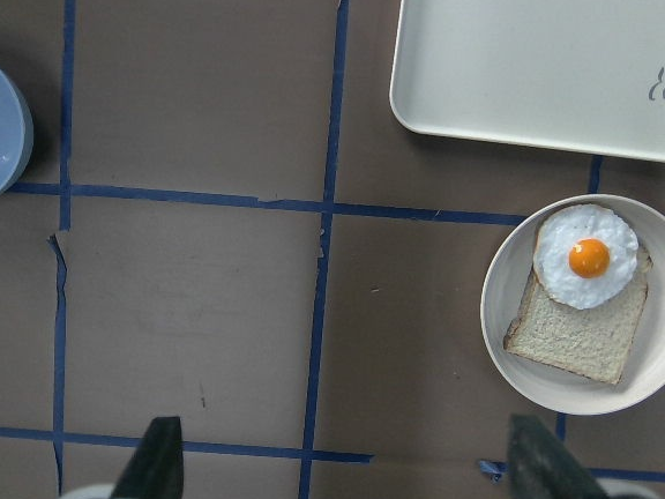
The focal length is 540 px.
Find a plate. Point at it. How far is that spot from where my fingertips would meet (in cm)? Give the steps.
Where the fingertips would meet: at (340, 429), depth ≈ 16.0 cm
Plate: at (553, 388), depth ≈ 49.0 cm
Forward = object depth - fingertip depth = 49.0 - 16.0 = 33.0 cm
Right of the fingertips ≈ 22.1 cm
Down from the fingertips ≈ 8.1 cm
Straight-line distance = sqrt(forward^2 + right^2 + down^2) = sqrt(33.0^2 + 22.1^2 + 8.1^2) = 40.5 cm
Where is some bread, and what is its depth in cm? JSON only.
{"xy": [587, 342], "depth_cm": 48.2}
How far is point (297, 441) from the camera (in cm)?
51.4
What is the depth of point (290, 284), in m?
0.497
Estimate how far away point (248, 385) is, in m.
0.508
